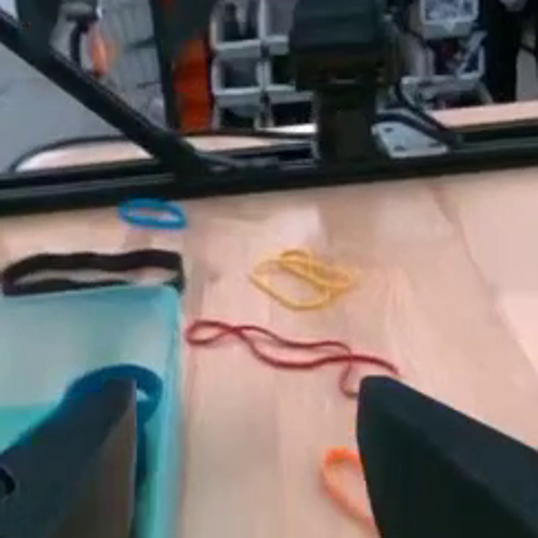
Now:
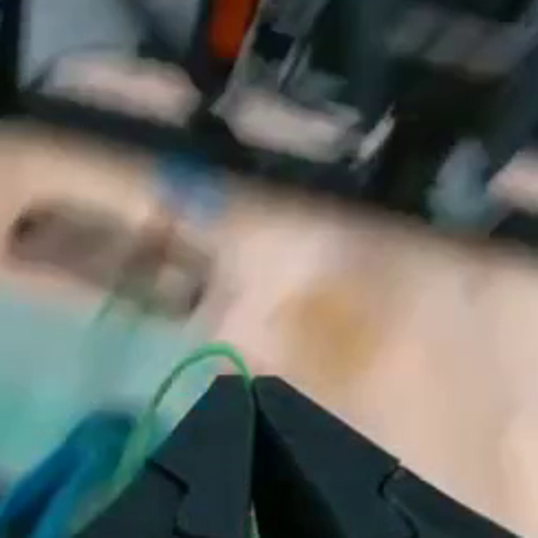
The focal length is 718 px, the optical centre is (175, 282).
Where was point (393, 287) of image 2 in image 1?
[359, 234]
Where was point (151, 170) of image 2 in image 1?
[117, 215]
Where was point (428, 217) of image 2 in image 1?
[378, 172]
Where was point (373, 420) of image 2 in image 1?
[361, 334]
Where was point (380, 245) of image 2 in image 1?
[340, 208]
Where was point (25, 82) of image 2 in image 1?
out of view
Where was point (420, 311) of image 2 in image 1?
[388, 245]
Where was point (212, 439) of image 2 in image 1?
on the gripper
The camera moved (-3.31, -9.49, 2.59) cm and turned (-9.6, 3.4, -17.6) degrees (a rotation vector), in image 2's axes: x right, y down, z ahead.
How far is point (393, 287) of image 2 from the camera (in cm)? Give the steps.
In image 1: (359, 234)
Lens distortion: small
With the camera's turn undone = (359, 234) rotated by (9.6, -3.4, 17.6) degrees = (342, 167)
Disparity in y = 167 - 287 = -120 px
Pixels from centre = 167 - 282 = -115 px
Depth = (focal length * move down - pixels from centre * move ahead) / disparity = (718 * (-9.49) - (-115) * 2.59) / (-120) = (-6813.82 - (-297.85)) / (-120) = -6515.97 / (-120) = 54.3 cm
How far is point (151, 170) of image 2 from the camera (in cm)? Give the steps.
In image 1: (117, 215)
Lens distortion: small
With the camera's turn undone = (117, 215) rotated by (9.6, -3.4, 17.6) degrees = (115, 70)
Disparity in y = 70 - 170 = -100 px
Pixels from centre = 70 - 282 = -212 px
Depth = (focal length * move down - pixels from centre * move ahead) / disparity = (718 * (-9.49) - (-212) * 2.59) / (-100) = (-6813.82 - (-549.08)) / (-100) = -6264.74 / (-100) = 62.6 cm
